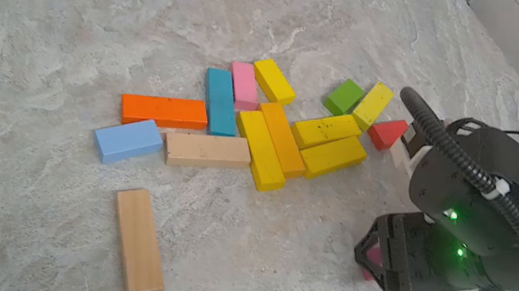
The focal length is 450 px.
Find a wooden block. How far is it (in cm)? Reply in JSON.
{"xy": [141, 253], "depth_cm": 37.1}
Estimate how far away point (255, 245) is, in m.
0.424
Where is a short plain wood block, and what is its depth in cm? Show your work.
Pixel: (190, 147)
Endpoints: (166, 148), (249, 152)
Apparent span = sqrt((249 - 166)^2 + (152 - 148)^2) = 83 px
Real span ≈ 8.7 cm
Distance = focal length * real span / apparent span = 450 * 8.7 / 83 = 47.2 cm
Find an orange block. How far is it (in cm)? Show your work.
Pixel: (168, 111)
Endpoints: (122, 108), (207, 115)
Apparent span = sqrt((207 - 122)^2 + (115 - 108)^2) = 85 px
Real span ≈ 8.5 cm
Distance = focal length * real span / apparent span = 450 * 8.5 / 85 = 45.0 cm
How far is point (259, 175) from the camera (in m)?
0.459
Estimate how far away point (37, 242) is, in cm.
35.5
